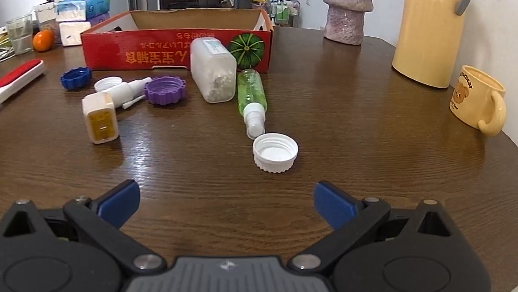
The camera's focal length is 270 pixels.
If the green spray bottle @ (251,98)'s image x-coordinate (increasing rightward) were mistakenly reported using the cream plug adapter's, would the value be too large or too small?
[a] too small
[b] too large
Answer: [a] too small
Which would a tape measure from the camera show a bigger reading for, the yellow thermos or the cream plug adapter?
[a] the yellow thermos
[b] the cream plug adapter
Answer: [a] the yellow thermos
To close the gap between the green spray bottle @ (251,98) and the yellow thermos by moving only the yellow thermos, which way should the arm slide it in the image, right or left?
[a] right
[b] left
Answer: [b] left
Suppose the cream plug adapter gets bumped rightward in the photo. Does that move it toward the centre?
[a] no
[b] yes
Answer: [b] yes
To centre the open red cardboard box @ (177,54), which direction would be counterproductive to pan, left or right?
[a] right
[b] left
Answer: [a] right
If the photo were flipped upside down, which of the yellow thermos or the green spray bottle @ (251,98) would end up nearer the top edge?
[a] the green spray bottle
[b] the yellow thermos
Answer: [a] the green spray bottle
